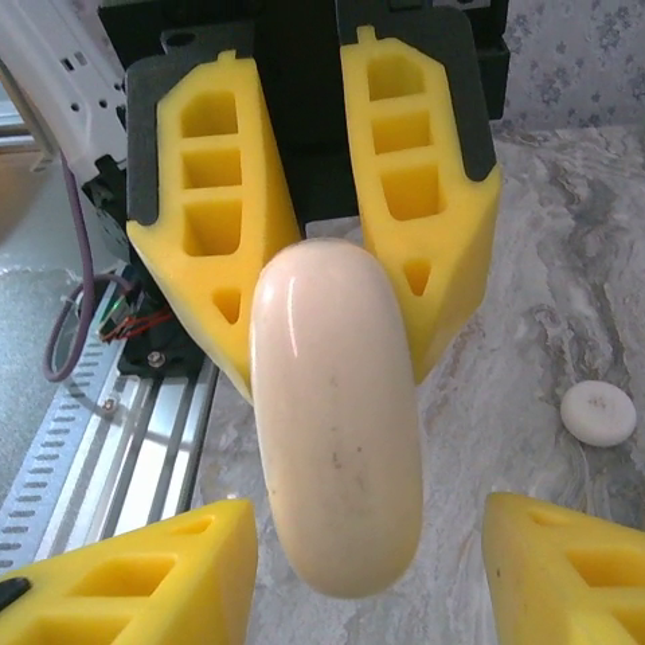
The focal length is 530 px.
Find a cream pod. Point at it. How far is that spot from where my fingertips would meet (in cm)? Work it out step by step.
Where the fingertips would meet: at (370, 521), depth ~ 9.3 cm
Cream pod: at (333, 393), depth ~ 6.9 cm
Forward = object depth - fingertip depth = 6.9 - 9.3 = -2.4 cm
Right of the fingertips ~ -0.5 cm
Down from the fingertips ~ -2.6 cm
Total distance = sqrt(forward**2 + right**2 + down**2) = sqrt((-2.4)**2 + (-0.5)**2 + (-2.6)**2) = 3.6 cm
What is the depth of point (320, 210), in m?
0.155
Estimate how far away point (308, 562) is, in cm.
7.6
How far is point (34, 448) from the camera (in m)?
0.398
